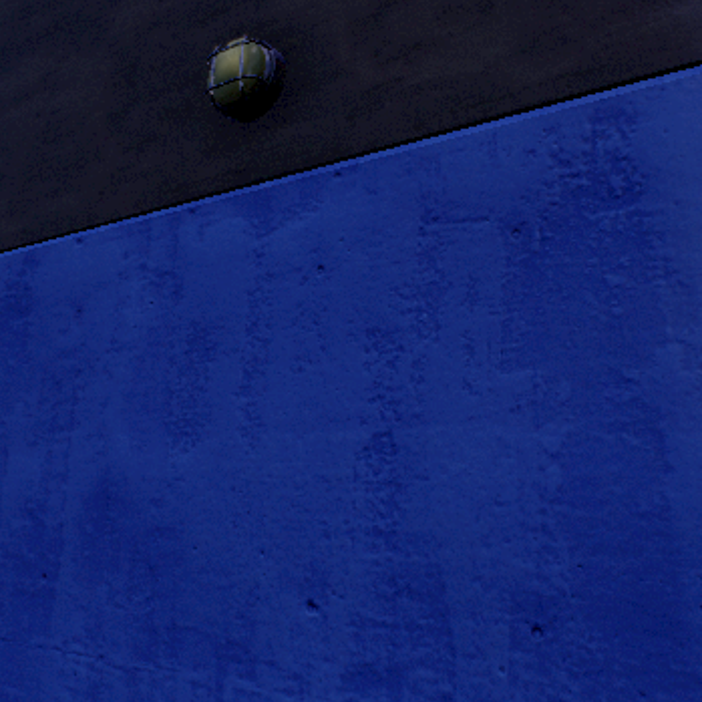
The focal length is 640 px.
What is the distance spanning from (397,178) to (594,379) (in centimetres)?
134

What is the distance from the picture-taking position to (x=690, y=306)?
7.07 ft

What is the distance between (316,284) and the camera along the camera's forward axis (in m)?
3.22

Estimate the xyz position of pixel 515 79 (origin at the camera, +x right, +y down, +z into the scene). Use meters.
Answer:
(0.74, -1.22, 2.68)

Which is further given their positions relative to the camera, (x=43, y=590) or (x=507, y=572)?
(x=43, y=590)

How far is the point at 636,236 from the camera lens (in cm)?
229

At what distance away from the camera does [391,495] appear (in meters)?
2.83

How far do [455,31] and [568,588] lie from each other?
8.12 ft

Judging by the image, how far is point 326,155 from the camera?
330cm

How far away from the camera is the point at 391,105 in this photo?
3.08 m

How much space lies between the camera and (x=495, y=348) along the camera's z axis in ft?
8.55

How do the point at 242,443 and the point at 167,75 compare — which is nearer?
the point at 242,443

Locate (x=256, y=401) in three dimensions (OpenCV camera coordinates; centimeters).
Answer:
(-44, 23, 336)

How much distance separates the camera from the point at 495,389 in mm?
2588

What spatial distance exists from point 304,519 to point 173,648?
3.21ft

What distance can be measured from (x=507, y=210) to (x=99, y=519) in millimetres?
2818

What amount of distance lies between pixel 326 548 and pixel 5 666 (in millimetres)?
2359

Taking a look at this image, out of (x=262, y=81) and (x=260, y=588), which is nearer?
(x=260, y=588)

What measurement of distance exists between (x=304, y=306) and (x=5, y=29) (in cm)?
429

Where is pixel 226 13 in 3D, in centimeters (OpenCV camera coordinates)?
(-76, -211, 394)

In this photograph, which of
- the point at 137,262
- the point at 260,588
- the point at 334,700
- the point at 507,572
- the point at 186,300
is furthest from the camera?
the point at 137,262

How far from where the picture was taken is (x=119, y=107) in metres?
4.45

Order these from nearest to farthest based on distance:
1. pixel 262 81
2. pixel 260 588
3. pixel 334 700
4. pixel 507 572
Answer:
pixel 507 572 < pixel 334 700 < pixel 260 588 < pixel 262 81
